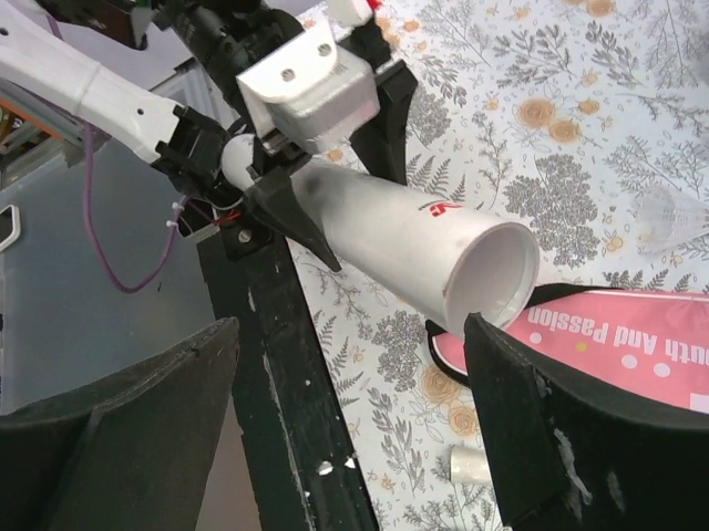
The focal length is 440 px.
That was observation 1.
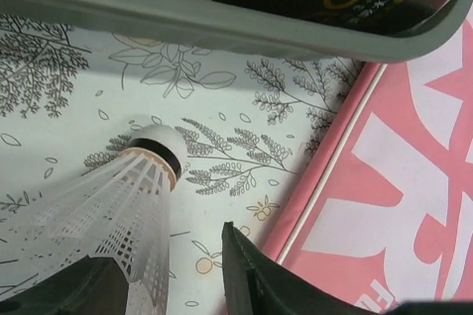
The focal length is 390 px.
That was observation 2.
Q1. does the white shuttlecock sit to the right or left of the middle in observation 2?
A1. left

